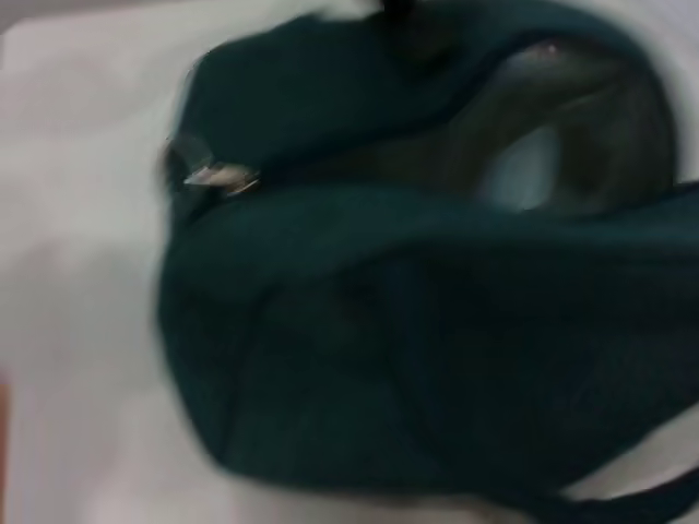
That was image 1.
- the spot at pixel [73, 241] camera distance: 41 cm
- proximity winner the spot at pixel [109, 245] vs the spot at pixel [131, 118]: The spot at pixel [109, 245]
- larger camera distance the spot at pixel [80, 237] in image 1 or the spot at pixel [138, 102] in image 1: The spot at pixel [138, 102] in image 1
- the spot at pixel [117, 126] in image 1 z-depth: 46 cm
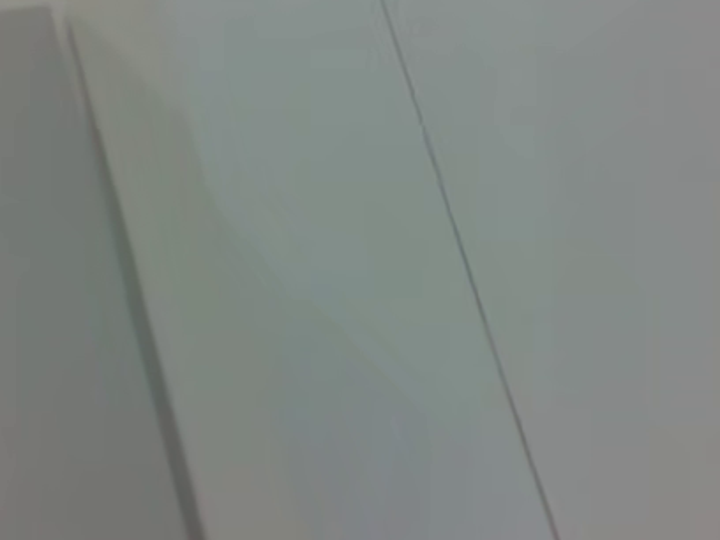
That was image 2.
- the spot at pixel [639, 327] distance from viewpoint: 51 cm
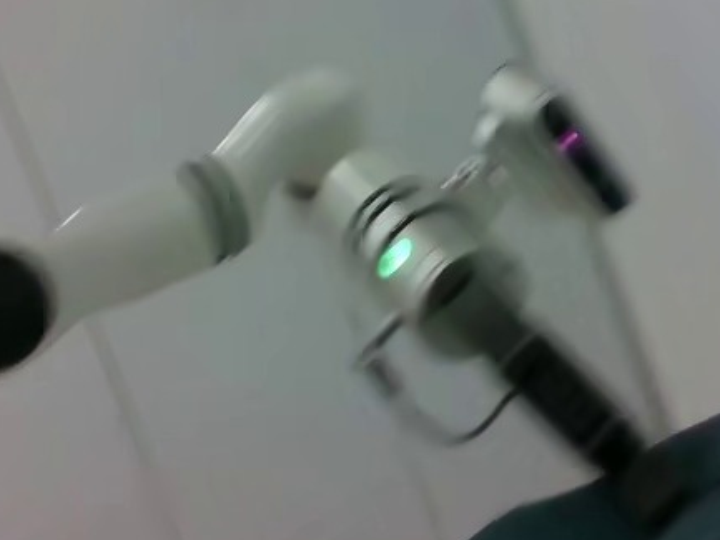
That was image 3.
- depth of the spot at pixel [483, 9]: 118 cm
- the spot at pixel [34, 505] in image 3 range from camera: 122 cm
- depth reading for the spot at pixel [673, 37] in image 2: 47 cm
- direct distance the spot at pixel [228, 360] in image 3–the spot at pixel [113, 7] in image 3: 43 cm
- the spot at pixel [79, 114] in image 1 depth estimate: 47 cm
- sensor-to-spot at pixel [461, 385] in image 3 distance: 122 cm
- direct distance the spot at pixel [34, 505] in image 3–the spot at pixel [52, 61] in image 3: 52 cm
